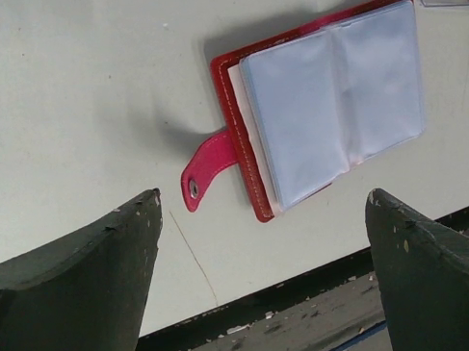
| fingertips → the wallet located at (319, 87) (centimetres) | 11.8 |
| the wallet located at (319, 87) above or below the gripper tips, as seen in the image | above |
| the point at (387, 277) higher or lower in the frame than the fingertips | lower |
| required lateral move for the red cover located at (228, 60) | left |
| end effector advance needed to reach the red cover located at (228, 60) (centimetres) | 9.4 |
